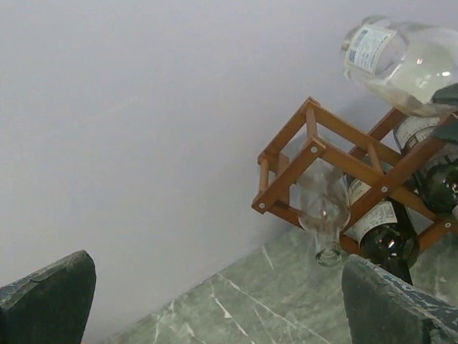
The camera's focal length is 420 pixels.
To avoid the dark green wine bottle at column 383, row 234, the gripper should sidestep left.
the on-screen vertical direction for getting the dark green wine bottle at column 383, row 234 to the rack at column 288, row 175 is up
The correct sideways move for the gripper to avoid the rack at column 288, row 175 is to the left.
